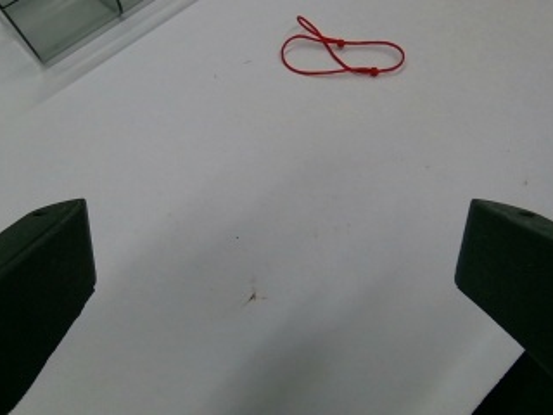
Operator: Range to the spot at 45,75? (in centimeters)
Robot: Close to 22.4 centimeters.
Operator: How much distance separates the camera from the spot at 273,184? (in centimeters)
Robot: Roughly 18.3 centimeters from the viewpoint.
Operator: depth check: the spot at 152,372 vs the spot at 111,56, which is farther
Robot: The spot at 111,56 is further.
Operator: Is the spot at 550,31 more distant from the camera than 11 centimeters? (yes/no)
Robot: yes
